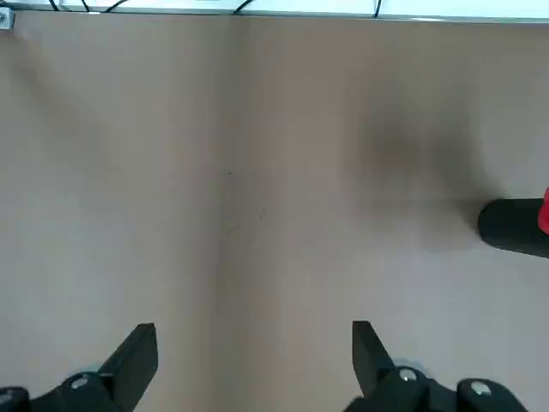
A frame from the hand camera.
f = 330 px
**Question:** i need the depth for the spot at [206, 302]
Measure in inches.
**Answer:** Approximately 25 inches

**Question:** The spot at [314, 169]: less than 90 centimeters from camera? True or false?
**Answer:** True

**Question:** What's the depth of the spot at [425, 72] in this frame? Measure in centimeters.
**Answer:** Approximately 64 centimeters

